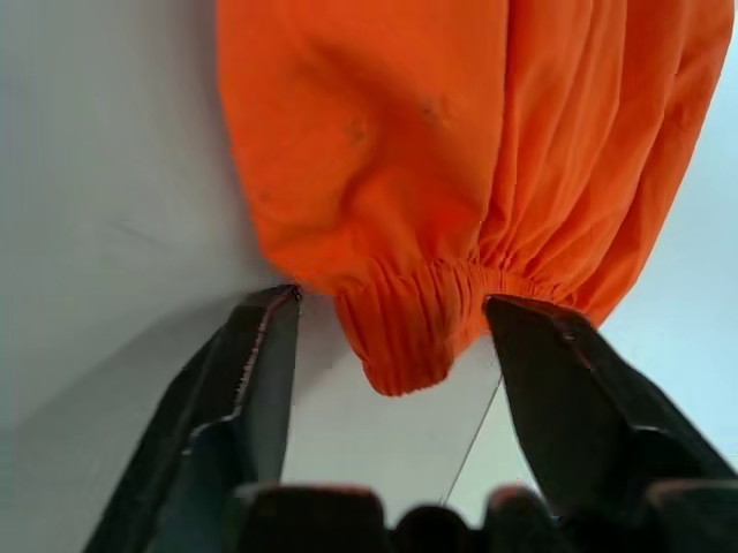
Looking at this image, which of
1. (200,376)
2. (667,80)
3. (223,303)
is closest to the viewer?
(200,376)

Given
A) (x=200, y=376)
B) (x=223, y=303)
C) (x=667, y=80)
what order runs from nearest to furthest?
(x=200, y=376) < (x=223, y=303) < (x=667, y=80)

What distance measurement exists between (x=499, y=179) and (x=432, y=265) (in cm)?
2.8

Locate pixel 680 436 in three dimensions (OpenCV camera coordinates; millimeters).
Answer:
(43, 22, 61)

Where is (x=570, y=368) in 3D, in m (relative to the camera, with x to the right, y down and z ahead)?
(0.033, 0.015, 0.071)

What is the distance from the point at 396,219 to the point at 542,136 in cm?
4.9

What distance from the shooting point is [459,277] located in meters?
0.108

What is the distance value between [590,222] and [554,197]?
0.105ft

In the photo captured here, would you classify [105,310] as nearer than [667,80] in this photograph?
Yes

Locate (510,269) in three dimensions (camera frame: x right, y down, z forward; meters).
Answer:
(0.042, -0.002, 0.130)

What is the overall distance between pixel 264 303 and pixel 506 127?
0.070 metres

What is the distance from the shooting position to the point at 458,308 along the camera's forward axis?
0.110 metres

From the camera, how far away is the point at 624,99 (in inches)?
5.85

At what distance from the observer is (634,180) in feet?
0.531

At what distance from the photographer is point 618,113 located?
0.148m

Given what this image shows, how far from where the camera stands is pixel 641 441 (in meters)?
0.061

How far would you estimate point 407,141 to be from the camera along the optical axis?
0.090m

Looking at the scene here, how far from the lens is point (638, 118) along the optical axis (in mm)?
153

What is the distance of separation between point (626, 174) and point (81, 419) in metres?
0.171

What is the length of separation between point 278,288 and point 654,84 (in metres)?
0.145

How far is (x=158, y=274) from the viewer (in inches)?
3.16

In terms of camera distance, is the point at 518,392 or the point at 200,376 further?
the point at 518,392
